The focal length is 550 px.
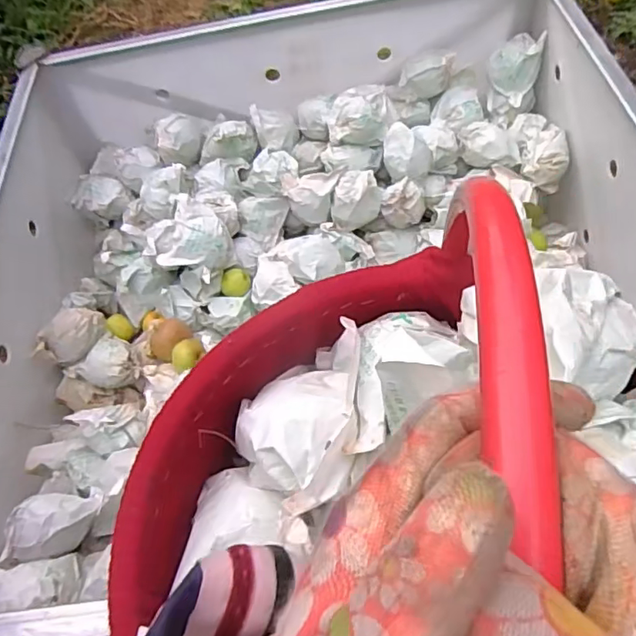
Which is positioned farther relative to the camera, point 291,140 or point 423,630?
point 291,140

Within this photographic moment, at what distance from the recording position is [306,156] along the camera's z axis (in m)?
1.110

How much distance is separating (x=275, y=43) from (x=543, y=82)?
0.553m

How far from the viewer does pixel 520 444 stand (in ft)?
0.469

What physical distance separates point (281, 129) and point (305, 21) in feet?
0.751

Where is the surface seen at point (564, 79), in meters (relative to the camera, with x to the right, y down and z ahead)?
(0.459, -0.443, 1.020)

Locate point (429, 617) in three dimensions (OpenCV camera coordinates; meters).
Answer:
(0.022, 0.059, 0.108)

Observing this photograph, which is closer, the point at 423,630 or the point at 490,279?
the point at 423,630

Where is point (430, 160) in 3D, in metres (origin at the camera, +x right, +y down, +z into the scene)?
(0.218, -0.306, 1.065)

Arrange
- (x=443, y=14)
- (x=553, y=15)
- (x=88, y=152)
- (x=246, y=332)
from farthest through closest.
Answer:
(x=88, y=152), (x=443, y=14), (x=553, y=15), (x=246, y=332)

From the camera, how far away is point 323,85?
46.41 inches

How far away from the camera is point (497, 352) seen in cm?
15.7

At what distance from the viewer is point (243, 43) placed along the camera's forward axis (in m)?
1.123

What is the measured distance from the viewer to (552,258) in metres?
0.948

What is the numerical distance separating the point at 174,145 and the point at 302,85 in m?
0.315

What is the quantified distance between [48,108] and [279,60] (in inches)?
19.01

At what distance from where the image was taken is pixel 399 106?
110.8cm

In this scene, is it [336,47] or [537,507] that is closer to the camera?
[537,507]

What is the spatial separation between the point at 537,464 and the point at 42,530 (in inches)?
28.65

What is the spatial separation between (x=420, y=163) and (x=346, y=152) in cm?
14.8

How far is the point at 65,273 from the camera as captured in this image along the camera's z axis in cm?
110.6

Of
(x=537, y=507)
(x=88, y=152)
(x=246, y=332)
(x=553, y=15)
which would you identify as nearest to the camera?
(x=537, y=507)

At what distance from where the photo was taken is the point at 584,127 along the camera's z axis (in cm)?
96.6
